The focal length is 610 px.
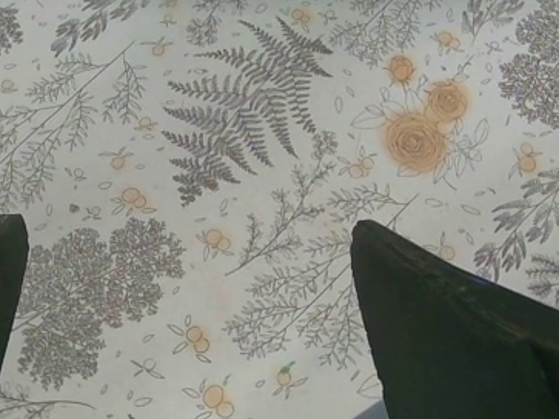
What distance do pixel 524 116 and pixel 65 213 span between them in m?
0.323

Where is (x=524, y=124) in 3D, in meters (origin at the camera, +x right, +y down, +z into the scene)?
(0.169, -0.061, 0.445)

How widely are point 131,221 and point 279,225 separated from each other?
0.311 feet

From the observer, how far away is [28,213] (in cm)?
36.8

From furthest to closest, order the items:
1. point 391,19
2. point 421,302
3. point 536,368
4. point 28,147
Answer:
point 391,19, point 28,147, point 421,302, point 536,368

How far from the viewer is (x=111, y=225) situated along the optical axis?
1.234 ft

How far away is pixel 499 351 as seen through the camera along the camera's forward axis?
8.4cm

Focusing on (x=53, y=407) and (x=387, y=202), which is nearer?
(x=53, y=407)

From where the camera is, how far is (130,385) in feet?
1.158

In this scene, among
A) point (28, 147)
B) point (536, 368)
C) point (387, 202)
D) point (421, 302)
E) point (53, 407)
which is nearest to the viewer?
point (536, 368)

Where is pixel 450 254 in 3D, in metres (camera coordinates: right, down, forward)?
(0.108, 0.028, 0.409)

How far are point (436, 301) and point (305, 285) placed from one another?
0.287m

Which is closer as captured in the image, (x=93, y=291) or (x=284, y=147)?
(x=93, y=291)

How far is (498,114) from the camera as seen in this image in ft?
1.456

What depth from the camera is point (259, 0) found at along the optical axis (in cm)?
43.9

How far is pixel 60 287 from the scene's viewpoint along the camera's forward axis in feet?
1.183

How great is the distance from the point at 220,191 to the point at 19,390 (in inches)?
6.72

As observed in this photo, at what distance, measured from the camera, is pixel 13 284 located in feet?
0.443

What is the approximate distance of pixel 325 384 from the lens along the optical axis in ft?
1.225

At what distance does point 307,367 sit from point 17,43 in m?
0.290

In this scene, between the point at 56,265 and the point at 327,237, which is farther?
the point at 327,237

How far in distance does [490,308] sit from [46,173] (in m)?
0.338

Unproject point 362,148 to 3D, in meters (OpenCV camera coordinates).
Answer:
(0.055, -0.042, 0.420)
